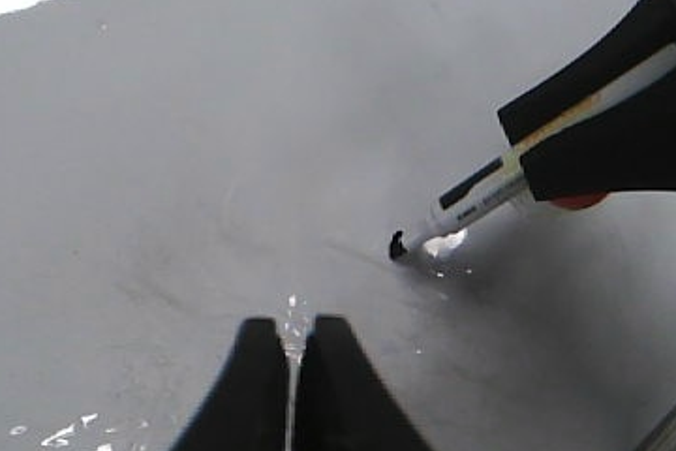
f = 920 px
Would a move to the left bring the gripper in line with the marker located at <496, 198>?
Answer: nope
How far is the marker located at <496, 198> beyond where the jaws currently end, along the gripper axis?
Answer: 8.7 in from the fingertips.
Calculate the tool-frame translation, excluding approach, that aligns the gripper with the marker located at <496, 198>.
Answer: It's 3.2 in right and 3.1 in down.
